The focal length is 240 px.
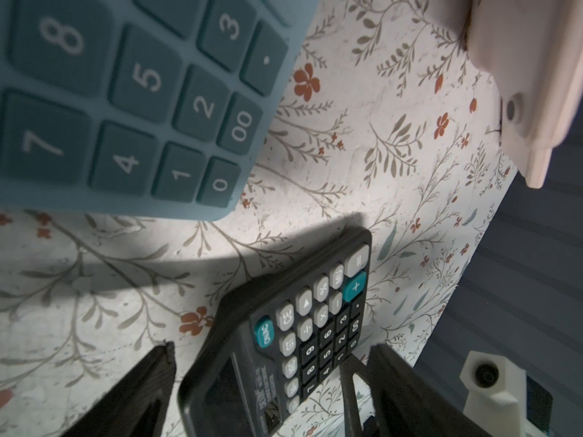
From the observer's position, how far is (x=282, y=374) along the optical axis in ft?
0.461

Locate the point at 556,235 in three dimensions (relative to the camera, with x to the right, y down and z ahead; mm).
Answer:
(346, 21, 361)

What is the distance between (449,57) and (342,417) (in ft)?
1.167

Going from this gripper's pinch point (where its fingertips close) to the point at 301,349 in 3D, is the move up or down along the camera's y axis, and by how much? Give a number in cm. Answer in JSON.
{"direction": "down", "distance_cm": 2.3}

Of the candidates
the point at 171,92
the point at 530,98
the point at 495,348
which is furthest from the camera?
the point at 495,348

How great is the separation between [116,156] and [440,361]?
1.835 ft

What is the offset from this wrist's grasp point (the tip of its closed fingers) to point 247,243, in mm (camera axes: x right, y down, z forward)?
(-14, -38, 32)

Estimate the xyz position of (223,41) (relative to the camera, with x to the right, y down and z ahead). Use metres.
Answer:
(-0.019, -0.046, 0.067)

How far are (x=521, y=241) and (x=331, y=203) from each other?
38.3cm

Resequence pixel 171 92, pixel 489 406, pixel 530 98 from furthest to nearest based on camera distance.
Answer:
1. pixel 489 406
2. pixel 530 98
3. pixel 171 92

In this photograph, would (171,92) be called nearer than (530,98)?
Yes

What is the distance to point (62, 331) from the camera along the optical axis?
3.43 inches

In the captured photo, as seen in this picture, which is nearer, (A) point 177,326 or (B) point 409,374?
(B) point 409,374

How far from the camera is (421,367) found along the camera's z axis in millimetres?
480

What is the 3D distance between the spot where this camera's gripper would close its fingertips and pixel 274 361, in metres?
0.043

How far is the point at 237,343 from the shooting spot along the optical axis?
4.32 inches

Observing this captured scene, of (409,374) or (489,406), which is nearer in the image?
(409,374)

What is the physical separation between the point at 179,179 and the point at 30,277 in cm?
6.1

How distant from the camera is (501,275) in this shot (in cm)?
40.1

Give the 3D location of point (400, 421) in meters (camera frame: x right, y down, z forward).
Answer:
(0.034, 0.061, 0.083)

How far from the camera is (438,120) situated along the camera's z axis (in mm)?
184

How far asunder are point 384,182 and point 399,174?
0.015 metres

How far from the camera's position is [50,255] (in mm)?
77

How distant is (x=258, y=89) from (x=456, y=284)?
38.1 cm

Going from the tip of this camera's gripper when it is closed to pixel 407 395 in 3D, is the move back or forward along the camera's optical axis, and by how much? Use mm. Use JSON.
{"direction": "back", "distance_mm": 21}

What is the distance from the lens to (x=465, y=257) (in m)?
0.337

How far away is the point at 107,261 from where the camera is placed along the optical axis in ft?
0.292
